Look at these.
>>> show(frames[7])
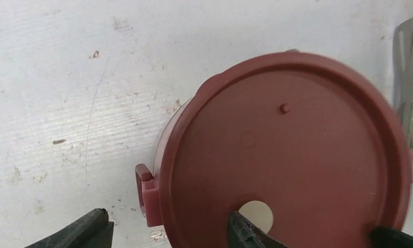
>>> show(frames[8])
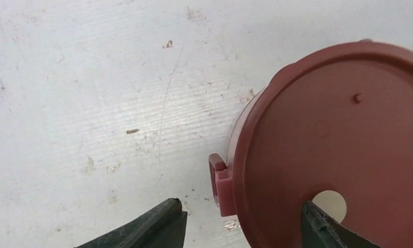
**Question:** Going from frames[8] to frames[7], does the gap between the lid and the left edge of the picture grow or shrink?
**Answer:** shrink

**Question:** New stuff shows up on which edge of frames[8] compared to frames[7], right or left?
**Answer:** left

